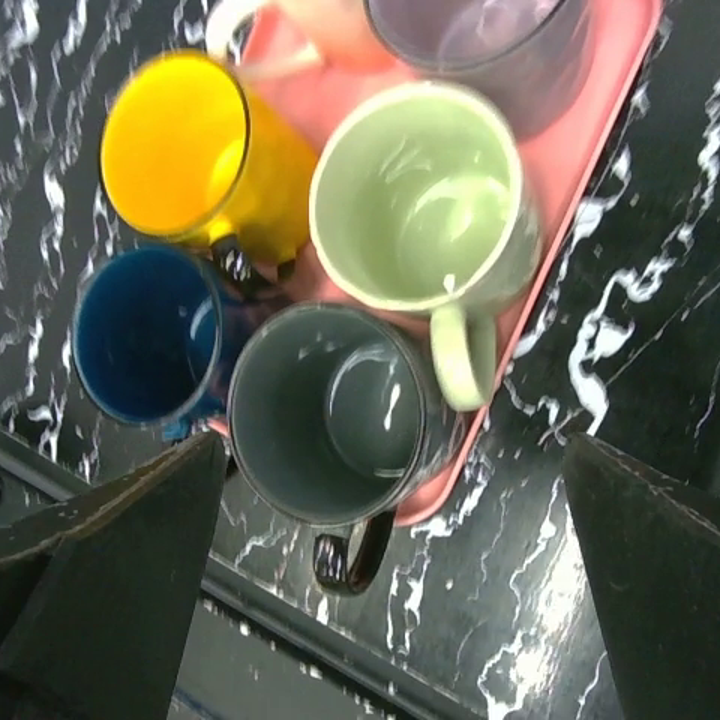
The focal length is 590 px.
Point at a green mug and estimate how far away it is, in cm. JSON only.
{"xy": [425, 218], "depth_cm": 30.9}
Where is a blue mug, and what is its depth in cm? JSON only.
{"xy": [161, 329], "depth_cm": 32.9}
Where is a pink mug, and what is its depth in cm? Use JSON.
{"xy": [338, 30], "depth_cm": 28.8}
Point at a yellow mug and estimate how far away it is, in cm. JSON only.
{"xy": [204, 165], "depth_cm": 34.0}
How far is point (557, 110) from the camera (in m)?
0.286
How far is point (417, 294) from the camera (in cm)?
29.3
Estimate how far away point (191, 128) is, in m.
0.318
